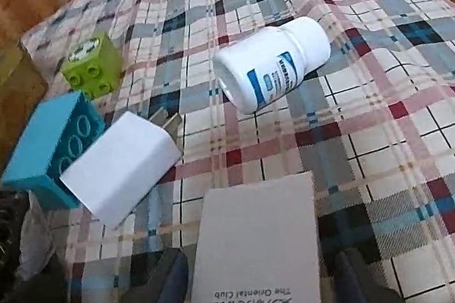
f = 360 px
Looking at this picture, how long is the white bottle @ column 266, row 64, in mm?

62mm

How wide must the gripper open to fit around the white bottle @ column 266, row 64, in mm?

34mm

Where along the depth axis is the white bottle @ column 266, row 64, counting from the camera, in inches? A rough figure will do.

6in

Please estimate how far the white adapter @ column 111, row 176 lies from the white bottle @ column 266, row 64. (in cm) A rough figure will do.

9cm

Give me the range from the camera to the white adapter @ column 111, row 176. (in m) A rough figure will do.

0.15m

